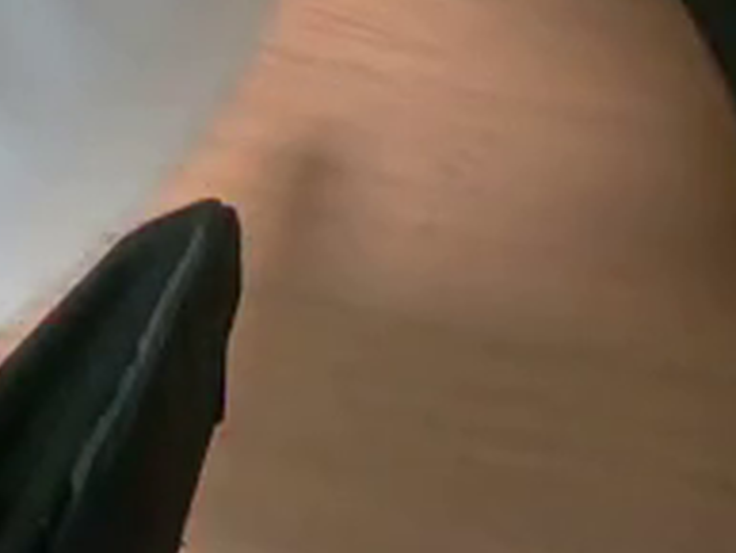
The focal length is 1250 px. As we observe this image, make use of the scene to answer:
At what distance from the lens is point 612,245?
0.540 feet

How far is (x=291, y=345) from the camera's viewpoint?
0.548 ft

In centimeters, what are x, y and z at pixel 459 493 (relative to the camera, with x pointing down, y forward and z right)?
(2.7, 15.5, 1.1)

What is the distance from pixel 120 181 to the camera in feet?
0.544

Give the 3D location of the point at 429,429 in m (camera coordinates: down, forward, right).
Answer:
(0.019, 0.159, 0.008)

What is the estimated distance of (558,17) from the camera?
0.176 meters

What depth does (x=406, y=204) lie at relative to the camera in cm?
17.2

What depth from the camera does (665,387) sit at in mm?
156

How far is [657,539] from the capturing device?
148 millimetres

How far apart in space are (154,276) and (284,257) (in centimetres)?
5.9

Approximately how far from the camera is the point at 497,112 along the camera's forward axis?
173mm

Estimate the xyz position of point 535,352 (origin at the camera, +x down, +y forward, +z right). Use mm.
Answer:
(10, 161, 22)

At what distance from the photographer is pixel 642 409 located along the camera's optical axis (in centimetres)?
15.5

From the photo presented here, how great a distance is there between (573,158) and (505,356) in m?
0.030

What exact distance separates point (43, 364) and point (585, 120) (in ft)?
0.300

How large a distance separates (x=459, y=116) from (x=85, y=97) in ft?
0.161
